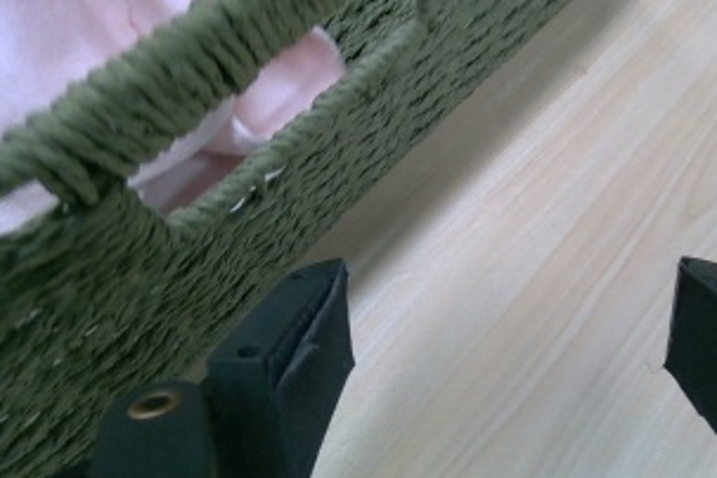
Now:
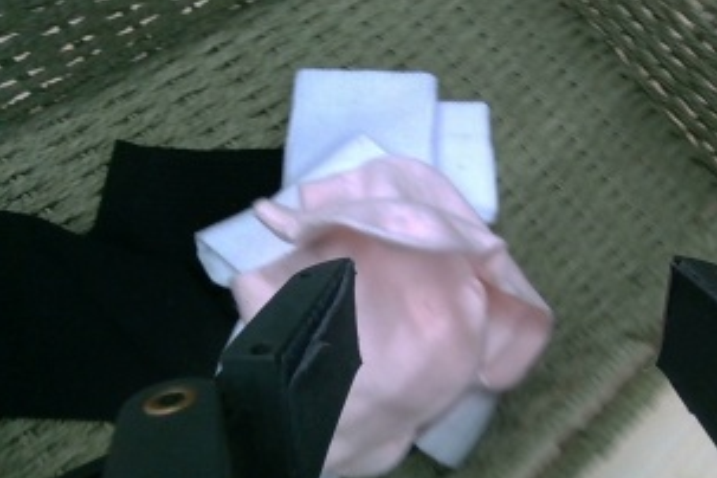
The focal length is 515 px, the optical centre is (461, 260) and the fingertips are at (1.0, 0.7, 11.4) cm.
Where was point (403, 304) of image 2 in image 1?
[99, 26]
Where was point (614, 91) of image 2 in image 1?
out of view
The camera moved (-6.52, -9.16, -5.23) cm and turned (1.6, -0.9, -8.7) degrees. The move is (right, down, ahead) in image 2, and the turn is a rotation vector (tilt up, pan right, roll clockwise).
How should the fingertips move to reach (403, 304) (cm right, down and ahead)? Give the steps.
Same point in image 1: (99, 26)
Lens distortion: small
Corrected for the turn = (99, 26) rotated by (-1.6, 0.9, 8.7) degrees = (153, -5)
Shift in y = -5 - 304 = -309 px
Pixels from centre = -5 - 260 = -265 px
Depth = (focal length * move down - pixels from centre * move ahead) / shift = (515 * (-9.16) - (-265) * (-5.23)) / (-309) = (-4717.4 - 1385.95) / (-309) = -6103.35 / (-309) = 19.8 cm
Right of the camera = (x - centre x) * depth / focal length = (403 - 461) * 19.8 / 515 = -2.2 cm
Down from the camera = (y - centre y) * depth / focal length = (304 - 260) * 19.8 / 515 = 1.7 cm
From the fingertips = (right, down, depth) - fingertips = (-2.2, 1.7, 19.8) - (1.0, 0.7, 11.4) = (-3.2, 1.0, 8.4) cm
Would closing now pinch that exact spot? no
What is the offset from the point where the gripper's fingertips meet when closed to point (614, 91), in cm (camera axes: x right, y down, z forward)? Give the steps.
Same point in image 1: out of view, so can't triangulate
Depth ~ 30.3 cm
Right of the camera = (x - centre x) * depth / focal length = (614 - 461) * 30.3 / 515 = 9.0 cm
Down from the camera = (y - centre y) * depth / focal length = (91 - 260) * 30.3 / 515 = -9.9 cm
From the fingertips = (right, down, depth) - fingertips = (9.0, -9.9, 30.3) - (1.0, 0.7, 11.4) = (8.0, -10.6, 18.9) cm
Would closing now pinch that exact spot? no
